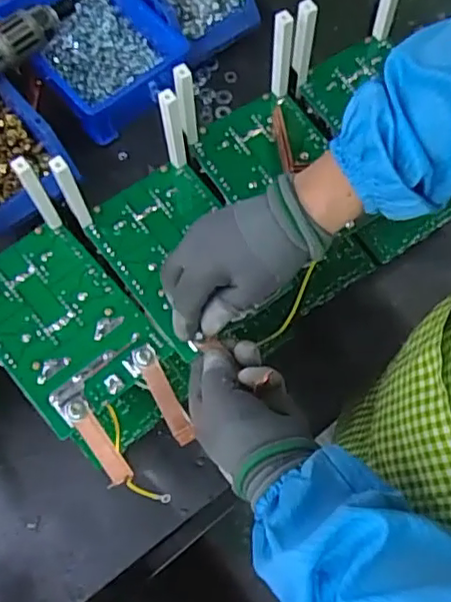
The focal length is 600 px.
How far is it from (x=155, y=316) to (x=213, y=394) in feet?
0.33

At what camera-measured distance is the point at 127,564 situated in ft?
1.78

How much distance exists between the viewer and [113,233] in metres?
0.52

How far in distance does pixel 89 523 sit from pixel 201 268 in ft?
0.95

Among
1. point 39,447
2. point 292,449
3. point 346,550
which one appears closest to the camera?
point 346,550

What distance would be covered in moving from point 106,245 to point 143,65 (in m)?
0.32

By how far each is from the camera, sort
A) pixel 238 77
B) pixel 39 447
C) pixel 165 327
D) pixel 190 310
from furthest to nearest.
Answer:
1. pixel 238 77
2. pixel 39 447
3. pixel 165 327
4. pixel 190 310

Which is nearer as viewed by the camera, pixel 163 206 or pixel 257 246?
pixel 257 246

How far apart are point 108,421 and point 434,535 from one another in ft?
0.85

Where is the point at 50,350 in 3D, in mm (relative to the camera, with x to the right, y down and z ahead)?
(-141, 40, 485)

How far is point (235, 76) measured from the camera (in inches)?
29.22

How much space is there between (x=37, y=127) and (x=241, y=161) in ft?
0.80

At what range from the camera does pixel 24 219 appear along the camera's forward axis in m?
0.65

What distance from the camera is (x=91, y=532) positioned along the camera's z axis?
553 mm

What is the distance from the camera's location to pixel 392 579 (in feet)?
1.04

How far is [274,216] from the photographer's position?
1.377ft

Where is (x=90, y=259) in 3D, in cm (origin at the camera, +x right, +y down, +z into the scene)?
(-11.5, -3.4, 51.6)

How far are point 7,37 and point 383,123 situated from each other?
448mm

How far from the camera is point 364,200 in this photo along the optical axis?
0.40 metres

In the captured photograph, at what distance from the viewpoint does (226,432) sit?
1.333 ft

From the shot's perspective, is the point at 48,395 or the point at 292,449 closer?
the point at 292,449

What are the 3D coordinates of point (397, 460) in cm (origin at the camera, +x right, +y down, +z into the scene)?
(13.3, 12.3, 44.9)

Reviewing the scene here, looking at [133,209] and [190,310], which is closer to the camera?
[190,310]
